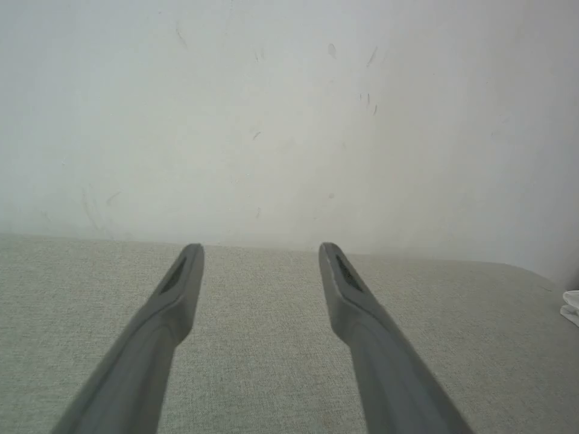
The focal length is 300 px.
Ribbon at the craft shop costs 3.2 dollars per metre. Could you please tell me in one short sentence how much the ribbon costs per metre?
The ribbon costs 3.2 dollars per metre.
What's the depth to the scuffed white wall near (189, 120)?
Looks like 15.7 in.
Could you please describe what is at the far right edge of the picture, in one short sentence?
It is a white object that is only partly in view.
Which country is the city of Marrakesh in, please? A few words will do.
It is in Morocco.
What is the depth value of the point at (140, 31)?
Around 13.0 in.
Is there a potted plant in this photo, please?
No, there isn't.
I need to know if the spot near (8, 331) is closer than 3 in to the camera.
no
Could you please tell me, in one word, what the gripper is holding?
Nothing
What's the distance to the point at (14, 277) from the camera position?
About 9.3 in from the camera.
